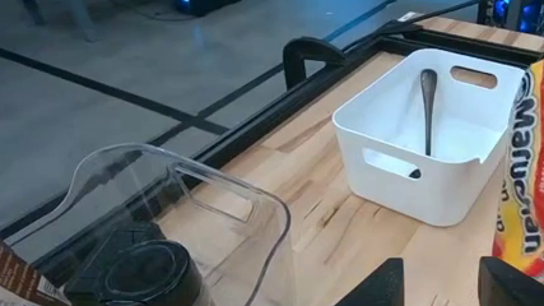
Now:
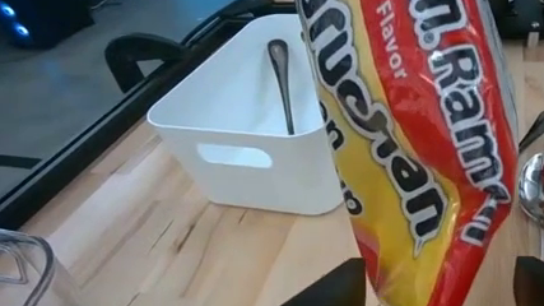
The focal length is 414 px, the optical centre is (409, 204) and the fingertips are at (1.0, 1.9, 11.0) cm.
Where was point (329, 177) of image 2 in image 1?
[456, 200]
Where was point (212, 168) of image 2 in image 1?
[368, 169]
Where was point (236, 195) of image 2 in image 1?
[379, 195]
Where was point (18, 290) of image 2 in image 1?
[238, 225]
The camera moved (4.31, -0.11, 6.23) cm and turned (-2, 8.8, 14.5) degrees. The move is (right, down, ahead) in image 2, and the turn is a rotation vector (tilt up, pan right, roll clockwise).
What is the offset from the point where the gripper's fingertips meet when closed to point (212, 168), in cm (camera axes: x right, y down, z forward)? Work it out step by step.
Same point in image 1: (368, 169)
Lens distortion: small
Corrected for the turn = (368, 169) rotated by (2, -8.8, -14.5) degrees = (293, 173)
Parallax in x = 293 - 212 = 81 px
Pixels from centre = 293 - 409 = -116 px
Depth = (focal length × move right - pixels from centre × move ahead) / parallax = (414 × 4.31 - (-116) × 6.23) / 81 = (1784.34 - (-722.68)) / 81 = 2507.02 / 81 = 31.0 cm
Right of the camera = (x - centre x) × depth / focal length = (212 - 409) × 31.0 / 414 = -14.8 cm
Down from the camera = (y - centre y) × depth / focal length = (168 - 204) × 31.0 / 414 = -2.7 cm
From the fingertips = (right, down, depth) - fingertips = (-14.8, -2.7, 31.0) - (1.0, 1.9, 11.0) = (-15.8, -4.6, 20.0) cm
Would the fingertips close on that exact spot? no
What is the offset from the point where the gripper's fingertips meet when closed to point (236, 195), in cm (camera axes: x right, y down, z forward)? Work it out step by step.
Same point in image 1: (379, 195)
Lens distortion: small
Corrected for the turn = (379, 195) rotated by (2, -8.8, -14.5) degrees = (311, 196)
Parallax in x = 311 - 236 = 75 px
Pixels from centre = 311 - 409 = -98 px
Depth = (focal length × move right - pixels from centre × move ahead) / parallax = (414 × 4.31 - (-98) × 6.23) / 75 = (1784.34 - (-610.54)) / 75 = 2394.88 / 75 = 31.9 cm
Right of the camera = (x - centre x) × depth / focal length = (236 - 409) × 31.9 / 414 = -13.3 cm
Down from the camera = (y - centre y) × depth / focal length = (195 - 204) × 31.9 / 414 = -0.7 cm
From the fingertips = (right, down, depth) - fingertips = (-13.3, -0.7, 31.9) - (1.0, 1.9, 11.0) = (-14.3, -2.6, 20.9) cm
Would the fingertips close on that exact spot? no
